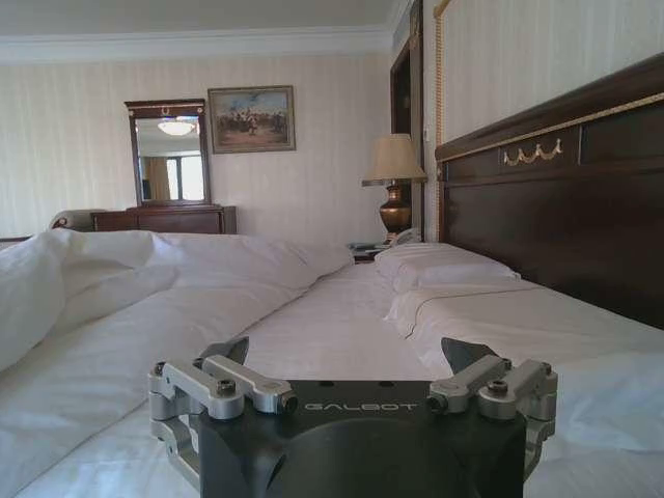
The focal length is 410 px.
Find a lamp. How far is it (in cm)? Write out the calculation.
Pixel: (395, 163)
Edge pixels: (377, 140), (410, 218)
Span in the image = √((410 - 377)² + (218 - 140)²) = 85 px
Real span ≈ 54.5 cm
Distance from the camera = focal length × real span / span in the image = 410 × 54.5 / 85 = 262.9 cm
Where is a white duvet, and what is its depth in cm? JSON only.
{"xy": [109, 305], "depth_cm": 82.0}
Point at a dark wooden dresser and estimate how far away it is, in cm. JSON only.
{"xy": [211, 218], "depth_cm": 346.8}
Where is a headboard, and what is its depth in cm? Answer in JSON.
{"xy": [552, 191], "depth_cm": 116.6}
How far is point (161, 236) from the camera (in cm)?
100.8
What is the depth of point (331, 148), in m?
3.850
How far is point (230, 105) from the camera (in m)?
3.775
